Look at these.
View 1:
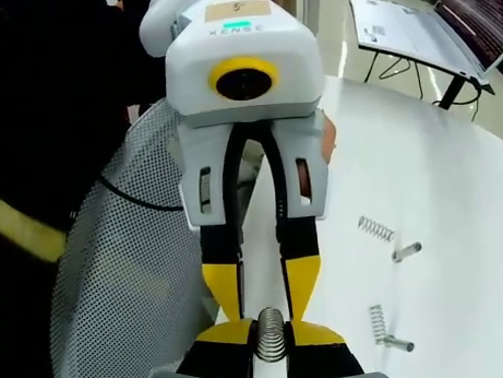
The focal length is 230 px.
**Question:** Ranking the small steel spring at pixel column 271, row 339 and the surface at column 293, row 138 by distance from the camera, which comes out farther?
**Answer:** The surface at column 293, row 138.

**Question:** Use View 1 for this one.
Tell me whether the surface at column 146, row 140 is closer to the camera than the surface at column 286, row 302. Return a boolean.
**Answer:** True

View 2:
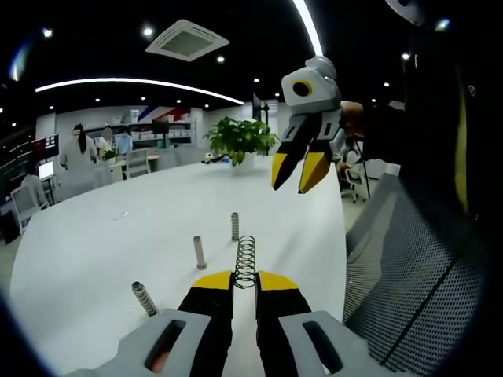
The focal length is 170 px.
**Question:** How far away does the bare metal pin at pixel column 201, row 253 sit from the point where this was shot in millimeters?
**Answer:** 237 millimeters.

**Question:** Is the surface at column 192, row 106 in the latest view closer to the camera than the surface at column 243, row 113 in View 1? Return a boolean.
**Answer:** False

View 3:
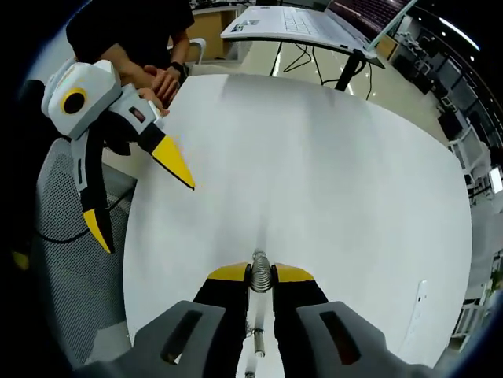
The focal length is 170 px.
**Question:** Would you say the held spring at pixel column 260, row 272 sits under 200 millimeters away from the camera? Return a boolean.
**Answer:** True

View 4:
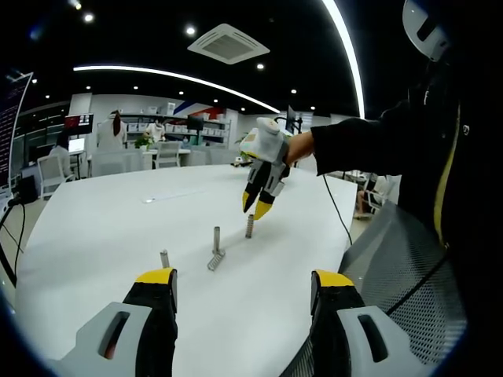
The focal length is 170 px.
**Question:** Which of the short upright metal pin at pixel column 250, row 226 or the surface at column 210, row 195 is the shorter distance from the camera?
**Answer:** The short upright metal pin at pixel column 250, row 226.

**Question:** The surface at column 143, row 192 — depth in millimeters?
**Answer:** 590 millimeters.

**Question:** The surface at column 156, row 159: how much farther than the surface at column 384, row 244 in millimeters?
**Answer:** 2553 millimeters.

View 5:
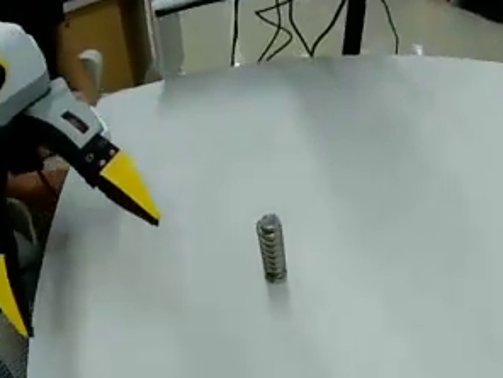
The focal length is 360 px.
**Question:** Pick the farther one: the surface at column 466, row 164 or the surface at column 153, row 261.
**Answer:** The surface at column 466, row 164.

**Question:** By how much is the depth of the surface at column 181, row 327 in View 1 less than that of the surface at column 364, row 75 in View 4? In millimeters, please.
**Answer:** 1820 millimeters.

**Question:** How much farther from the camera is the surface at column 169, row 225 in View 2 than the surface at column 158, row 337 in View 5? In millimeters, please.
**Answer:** 143 millimeters.

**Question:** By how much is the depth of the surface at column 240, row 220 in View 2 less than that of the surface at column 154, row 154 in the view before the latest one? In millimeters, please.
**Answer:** 2290 millimeters.

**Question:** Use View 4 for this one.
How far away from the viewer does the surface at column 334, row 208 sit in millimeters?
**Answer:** 668 millimeters.

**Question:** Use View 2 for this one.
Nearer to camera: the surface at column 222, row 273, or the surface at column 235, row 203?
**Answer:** The surface at column 222, row 273.

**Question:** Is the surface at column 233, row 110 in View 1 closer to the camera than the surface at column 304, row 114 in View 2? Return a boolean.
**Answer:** True

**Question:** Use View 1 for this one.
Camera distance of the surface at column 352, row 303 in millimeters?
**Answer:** 239 millimeters.

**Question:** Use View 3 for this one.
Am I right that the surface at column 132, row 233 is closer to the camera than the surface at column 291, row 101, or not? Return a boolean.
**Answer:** True

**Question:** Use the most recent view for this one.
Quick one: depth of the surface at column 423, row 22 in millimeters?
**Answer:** 3266 millimeters.

